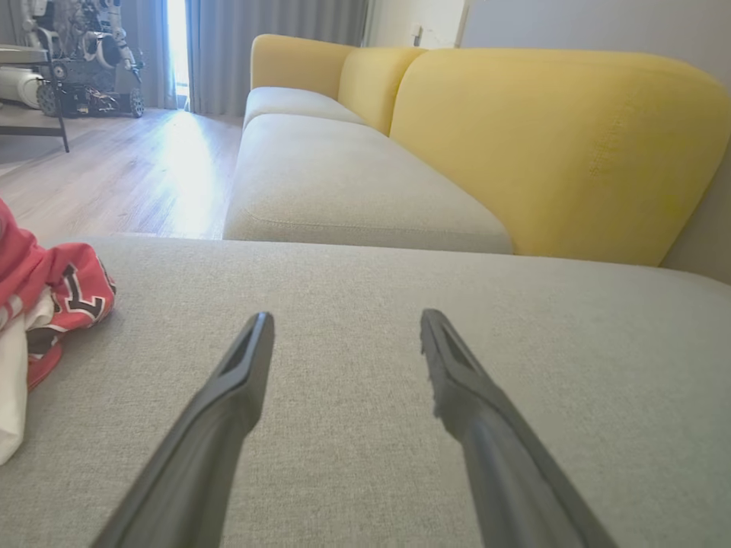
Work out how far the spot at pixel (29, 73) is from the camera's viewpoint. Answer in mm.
~2483 millimetres.

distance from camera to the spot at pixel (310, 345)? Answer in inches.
~11.6 inches.

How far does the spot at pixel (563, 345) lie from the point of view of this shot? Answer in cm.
~34.9 centimetres.

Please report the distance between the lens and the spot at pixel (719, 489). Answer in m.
~0.246 metres.

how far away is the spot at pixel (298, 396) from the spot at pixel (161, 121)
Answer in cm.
~321.7 centimetres.

